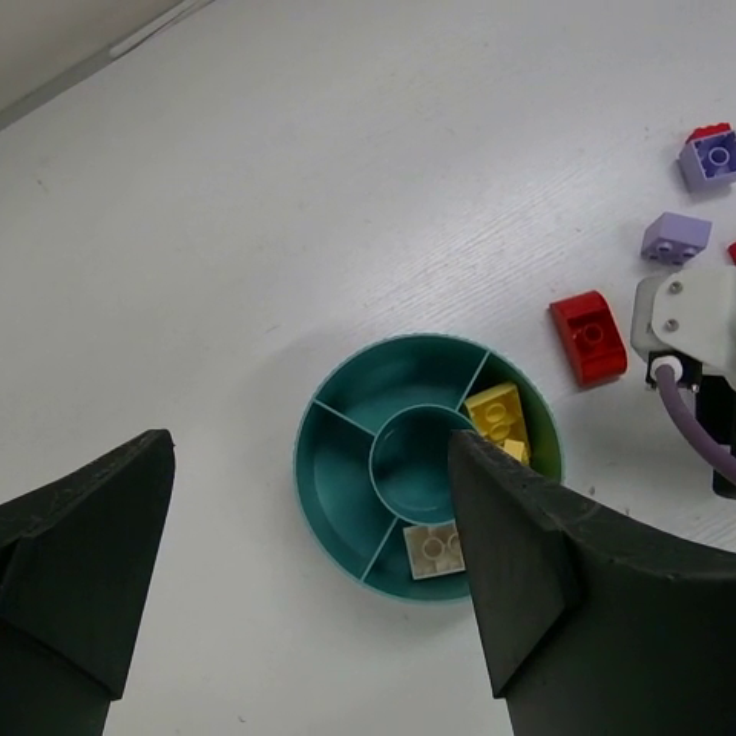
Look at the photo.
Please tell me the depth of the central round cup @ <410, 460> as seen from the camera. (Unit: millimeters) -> 395 millimeters.
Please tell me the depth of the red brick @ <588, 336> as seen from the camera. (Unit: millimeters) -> 413 millimeters.
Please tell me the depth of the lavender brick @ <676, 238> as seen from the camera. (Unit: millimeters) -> 397 millimeters.
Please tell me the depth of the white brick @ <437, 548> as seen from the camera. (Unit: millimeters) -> 363 millimeters.
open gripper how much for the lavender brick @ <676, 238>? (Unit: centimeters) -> 4.0 centimeters.
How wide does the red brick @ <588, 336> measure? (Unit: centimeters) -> 3.8 centimeters.
